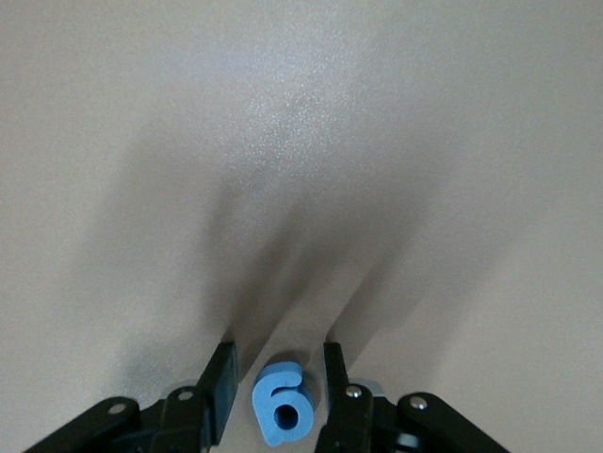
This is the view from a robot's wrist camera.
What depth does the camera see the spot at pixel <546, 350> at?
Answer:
15.6 centimeters
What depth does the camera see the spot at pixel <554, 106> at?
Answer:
14.0 centimeters
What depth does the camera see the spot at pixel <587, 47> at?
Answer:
13.7 centimeters
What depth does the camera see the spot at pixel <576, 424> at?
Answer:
16.3 centimeters
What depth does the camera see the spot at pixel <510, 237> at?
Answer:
14.7 centimeters
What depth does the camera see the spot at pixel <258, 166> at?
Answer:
13.8 centimeters
